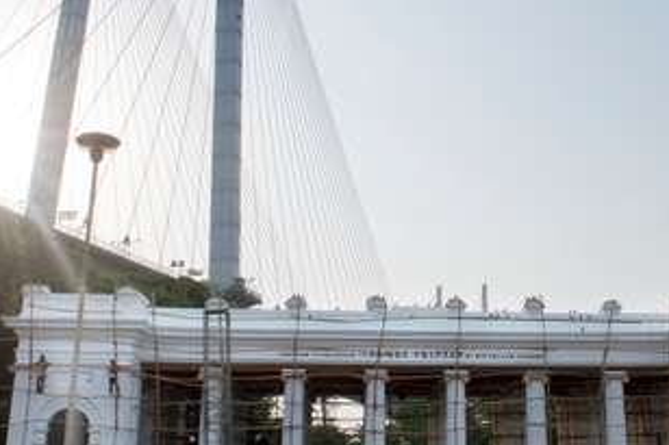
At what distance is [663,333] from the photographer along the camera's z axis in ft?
136

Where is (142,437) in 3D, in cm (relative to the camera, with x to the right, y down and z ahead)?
(-718, 803, 4223)

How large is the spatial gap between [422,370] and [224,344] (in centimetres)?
751

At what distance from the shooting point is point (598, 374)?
42132mm

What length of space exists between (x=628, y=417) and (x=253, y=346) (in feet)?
57.1

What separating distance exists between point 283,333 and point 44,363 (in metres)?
8.49

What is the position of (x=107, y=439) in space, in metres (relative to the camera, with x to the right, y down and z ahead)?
(-7.91, 7.57, 39.48)

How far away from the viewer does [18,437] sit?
39450 mm

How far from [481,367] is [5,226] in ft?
100

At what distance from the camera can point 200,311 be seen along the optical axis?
138 ft

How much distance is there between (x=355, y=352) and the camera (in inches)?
1627

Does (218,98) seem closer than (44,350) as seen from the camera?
No

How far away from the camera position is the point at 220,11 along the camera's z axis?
6880cm

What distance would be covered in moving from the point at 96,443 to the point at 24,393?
10.2ft

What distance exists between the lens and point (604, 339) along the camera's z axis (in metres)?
41.2

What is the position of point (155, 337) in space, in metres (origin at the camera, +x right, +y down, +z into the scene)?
(-6.53, 4.19, 41.03)

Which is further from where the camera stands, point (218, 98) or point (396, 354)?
point (218, 98)

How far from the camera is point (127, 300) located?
40687 millimetres

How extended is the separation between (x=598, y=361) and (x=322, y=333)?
1035 cm

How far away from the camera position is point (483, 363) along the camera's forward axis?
41440 mm
